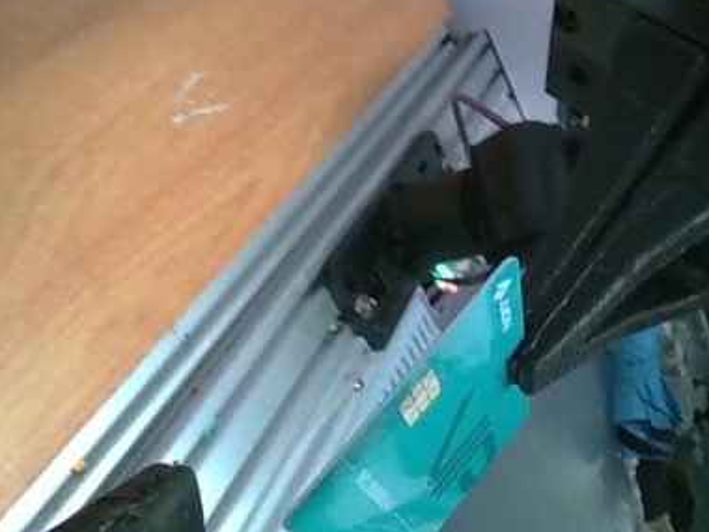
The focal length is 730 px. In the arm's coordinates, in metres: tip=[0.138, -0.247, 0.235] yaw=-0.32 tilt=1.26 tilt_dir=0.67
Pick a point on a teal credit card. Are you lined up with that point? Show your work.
Teal credit card: pixel (377, 506)
Spot straight below the gripper: (441, 503)
Gap right in the picture ≈ 0.024 m (measured parallel to the ground, though from here the point appears left of the landing spot)
Gap up in the picture ≈ 0.004 m
Picture right, in the arm's axes = (cos(yaw), sin(yaw)) = (cos(-0.32), sin(-0.32)) = (0.949, -0.315)
Picture up, in the arm's axes = (-sin(yaw), cos(yaw)) = (0.315, 0.949)
Move = gap right · picture right + gap up · picture up = 0.024 · (0.949, -0.315) + 0.004 · (0.315, 0.949) = (0.024, -0.004) m
New position = tip + move = (0.138, -0.247) + (0.024, -0.004) = (0.162, -0.251) m
Distance to move = √(0.024² + (-0.004)²) = 0.024 m
Lined up (within 0.02 m)? 0.024 ≥ 0.02, so no
